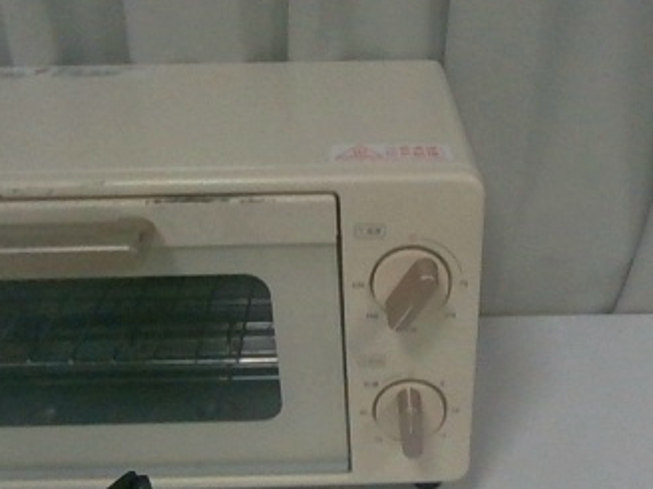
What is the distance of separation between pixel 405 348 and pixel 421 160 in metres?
0.09

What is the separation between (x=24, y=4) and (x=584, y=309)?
44.5cm

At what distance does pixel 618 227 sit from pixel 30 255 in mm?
413

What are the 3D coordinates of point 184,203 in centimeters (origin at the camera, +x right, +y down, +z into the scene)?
(-5.9, -1.7, 33.8)

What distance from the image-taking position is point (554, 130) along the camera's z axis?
0.53m

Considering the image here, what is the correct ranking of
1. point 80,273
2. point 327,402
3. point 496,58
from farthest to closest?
point 496,58
point 327,402
point 80,273

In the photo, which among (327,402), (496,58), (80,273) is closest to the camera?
(80,273)

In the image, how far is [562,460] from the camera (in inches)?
18.40

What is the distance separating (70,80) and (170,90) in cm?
7.1

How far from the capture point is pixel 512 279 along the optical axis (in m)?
0.60

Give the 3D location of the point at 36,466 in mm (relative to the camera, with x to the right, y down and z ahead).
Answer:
(-154, 119, 424)

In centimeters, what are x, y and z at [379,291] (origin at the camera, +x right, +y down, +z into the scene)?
(2.4, 2.1, 35.7)

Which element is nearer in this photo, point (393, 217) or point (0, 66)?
point (393, 217)

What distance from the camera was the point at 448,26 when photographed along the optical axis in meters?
0.49

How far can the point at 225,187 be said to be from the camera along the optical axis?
337 mm

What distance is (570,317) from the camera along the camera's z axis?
610 mm

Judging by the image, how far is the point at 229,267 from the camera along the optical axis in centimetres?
35.3

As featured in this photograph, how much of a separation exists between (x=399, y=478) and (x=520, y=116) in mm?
253

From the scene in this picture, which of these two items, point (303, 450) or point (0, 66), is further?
point (0, 66)

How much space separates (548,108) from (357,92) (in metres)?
0.15

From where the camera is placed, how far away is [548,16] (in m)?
0.49

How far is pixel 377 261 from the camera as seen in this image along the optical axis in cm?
35.0
